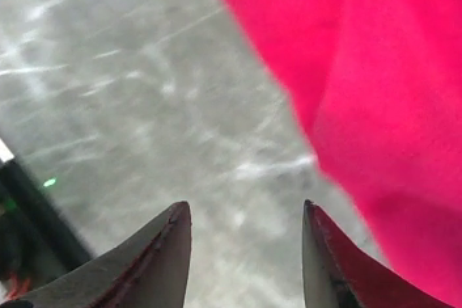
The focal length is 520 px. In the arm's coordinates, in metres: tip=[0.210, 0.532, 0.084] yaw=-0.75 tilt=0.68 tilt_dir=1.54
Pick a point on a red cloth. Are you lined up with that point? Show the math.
Red cloth: pixel (454, 1)
Going straight down, the gripper lands at: (313, 156)
Gap right in the image ≈ 0.044 m
Gap up in the image ≈ 0.057 m
Image right, in the arm's axes = (cos(yaw), sin(yaw)) = (cos(-0.75), sin(-0.75)) = (0.732, -0.682)
Image up, in the arm's axes = (-sin(yaw), cos(yaw)) = (0.682, 0.732)
Move = gap right × image right + gap up × image up = 0.044 × (0.732, -0.682) + 0.057 × (0.682, 0.732) = (0.071, 0.012) m
New position = tip + move = (0.210, 0.532) + (0.071, 0.012) = (0.281, 0.544) m
Distance to move = √(0.071² + 0.012²) = 0.072 m
Lined up (within 0.02 m)? 0.072 ≥ 0.02, so no
